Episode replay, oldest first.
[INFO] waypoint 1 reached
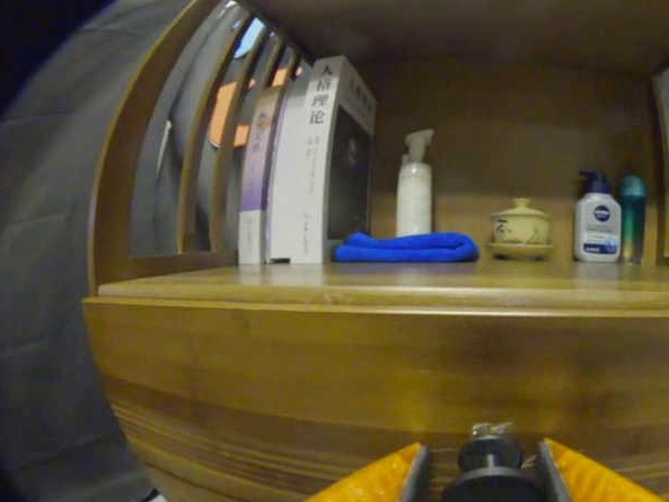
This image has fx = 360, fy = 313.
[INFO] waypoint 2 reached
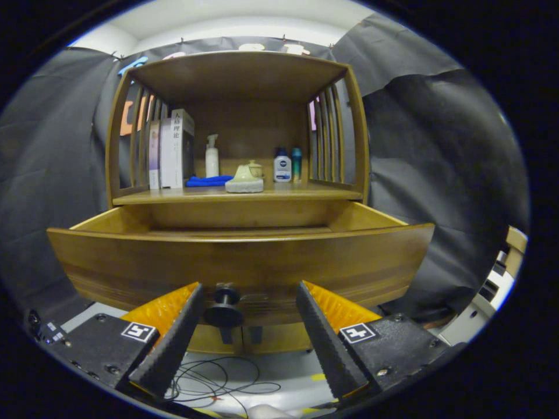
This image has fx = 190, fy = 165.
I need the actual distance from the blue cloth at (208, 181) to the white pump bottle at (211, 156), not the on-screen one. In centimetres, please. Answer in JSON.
{"estimate_cm": 13.6}
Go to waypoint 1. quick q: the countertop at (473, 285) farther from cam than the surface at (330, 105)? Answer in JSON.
{"estimate": false}
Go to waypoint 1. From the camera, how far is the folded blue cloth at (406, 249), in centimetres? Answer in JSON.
{"estimate_cm": 34.0}
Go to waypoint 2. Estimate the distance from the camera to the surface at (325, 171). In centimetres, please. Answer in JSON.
{"estimate_cm": 55.1}
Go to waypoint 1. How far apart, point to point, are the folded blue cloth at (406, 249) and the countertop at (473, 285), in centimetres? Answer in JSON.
{"estimate_cm": 19.5}
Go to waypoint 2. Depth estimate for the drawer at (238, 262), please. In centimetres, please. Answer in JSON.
{"estimate_cm": 13.8}
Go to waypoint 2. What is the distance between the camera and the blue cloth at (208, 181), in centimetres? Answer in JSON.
{"estimate_cm": 49.9}
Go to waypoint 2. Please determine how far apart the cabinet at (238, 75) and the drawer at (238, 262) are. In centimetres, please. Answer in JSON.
{"estimate_cm": 54.9}
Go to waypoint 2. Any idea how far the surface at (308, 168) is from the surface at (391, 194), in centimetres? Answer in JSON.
{"estimate_cm": 51.6}
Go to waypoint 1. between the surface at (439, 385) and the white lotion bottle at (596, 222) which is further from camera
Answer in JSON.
{"estimate": "white lotion bottle at (596, 222)"}
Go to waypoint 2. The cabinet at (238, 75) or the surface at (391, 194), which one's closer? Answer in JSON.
{"estimate": "cabinet at (238, 75)"}
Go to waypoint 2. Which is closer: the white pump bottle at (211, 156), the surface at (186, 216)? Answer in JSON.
{"estimate": "surface at (186, 216)"}
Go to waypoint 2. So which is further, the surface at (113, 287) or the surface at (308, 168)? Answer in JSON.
{"estimate": "surface at (308, 168)"}
